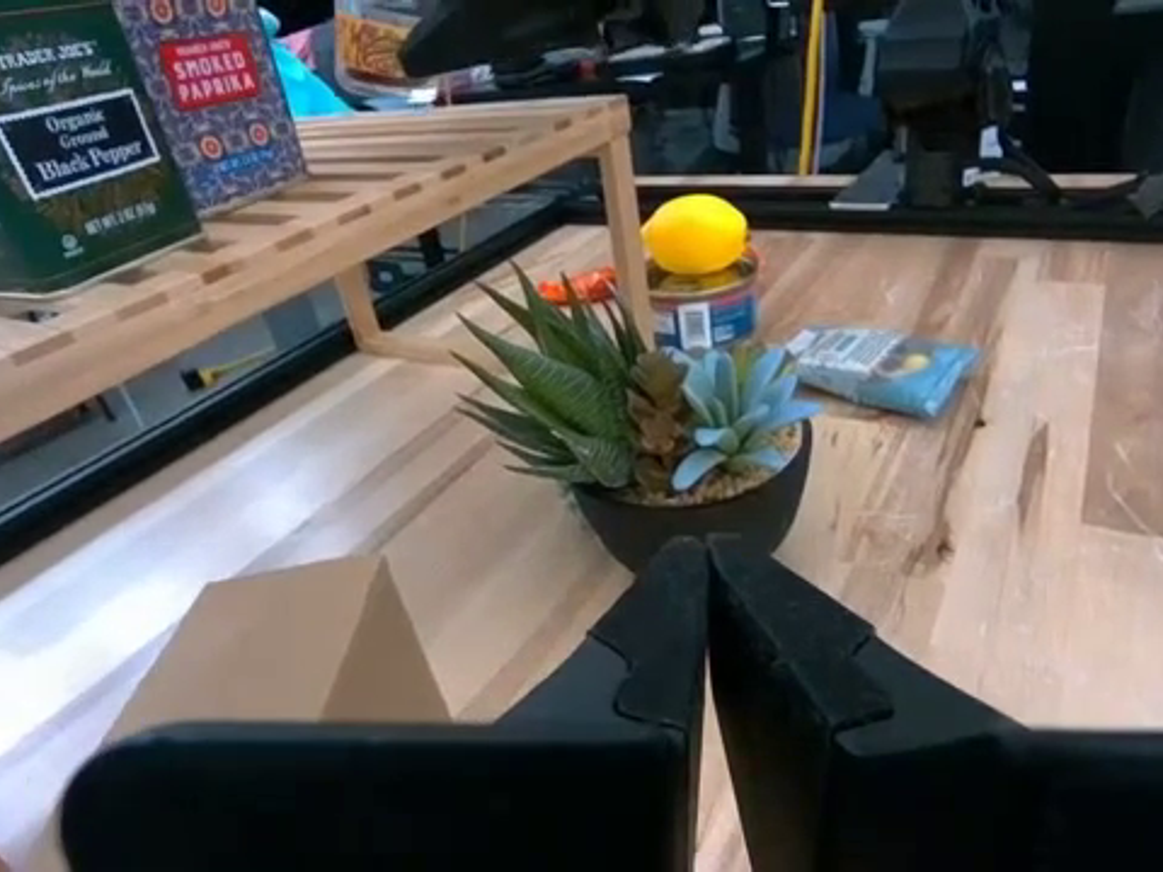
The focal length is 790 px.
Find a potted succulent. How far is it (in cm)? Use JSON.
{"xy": [667, 432], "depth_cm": 27.9}
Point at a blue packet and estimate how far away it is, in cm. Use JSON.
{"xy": [892, 371], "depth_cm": 42.8}
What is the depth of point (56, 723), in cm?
32.2
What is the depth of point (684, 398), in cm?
27.7
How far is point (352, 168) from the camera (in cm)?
34.7
